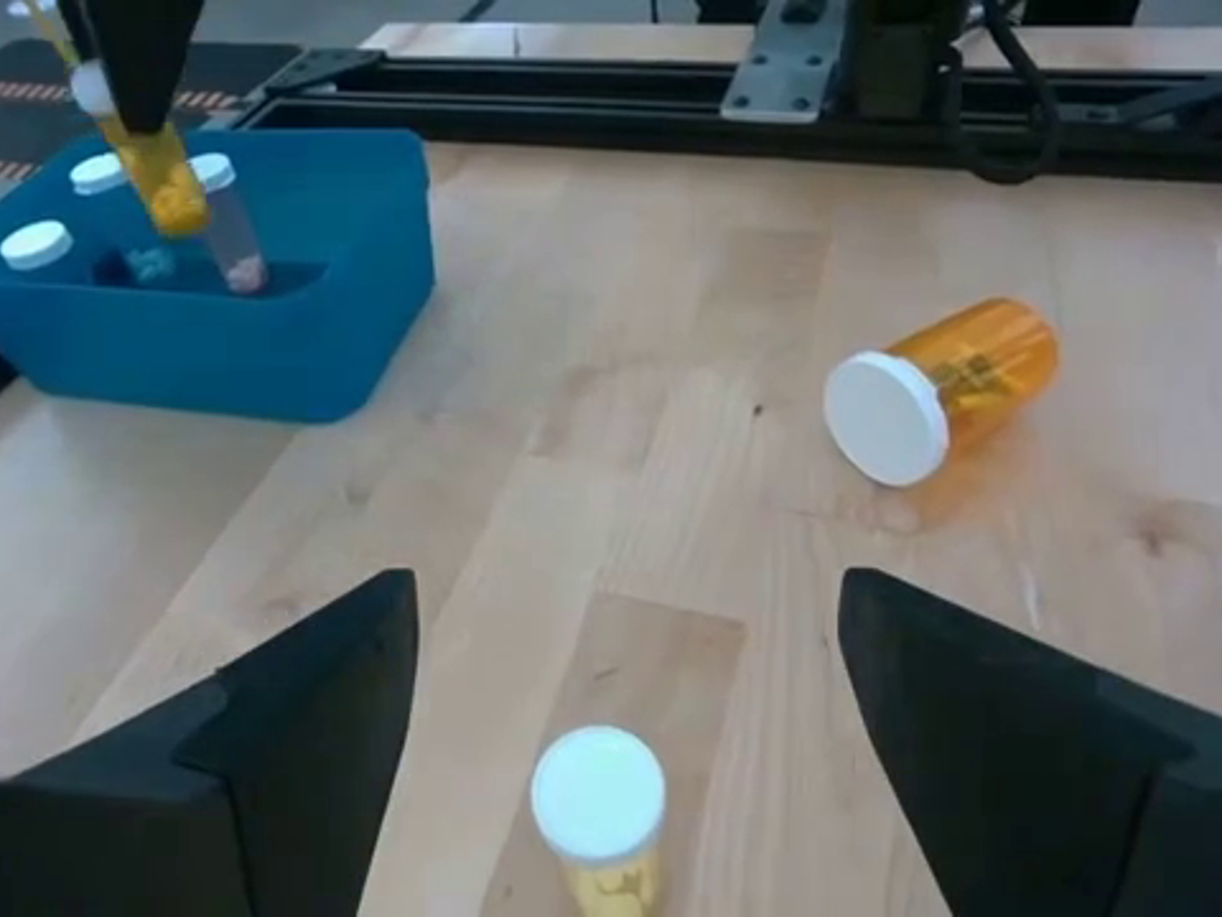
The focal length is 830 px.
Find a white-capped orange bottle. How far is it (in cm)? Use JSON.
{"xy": [594, 813], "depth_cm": 15.7}
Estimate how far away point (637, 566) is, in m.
0.268
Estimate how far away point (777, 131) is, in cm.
41.9
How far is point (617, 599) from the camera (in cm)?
26.0
